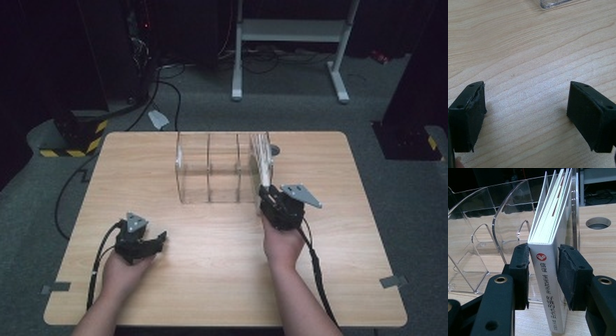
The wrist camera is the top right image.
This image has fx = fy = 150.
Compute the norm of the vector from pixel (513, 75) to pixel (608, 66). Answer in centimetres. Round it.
about 8 centimetres

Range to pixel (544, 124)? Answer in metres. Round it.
about 0.10 metres

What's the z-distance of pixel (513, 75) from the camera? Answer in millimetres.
about 122 millimetres

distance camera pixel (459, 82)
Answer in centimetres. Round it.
about 11 centimetres

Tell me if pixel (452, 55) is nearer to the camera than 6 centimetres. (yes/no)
no

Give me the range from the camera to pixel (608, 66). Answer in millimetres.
about 136 millimetres

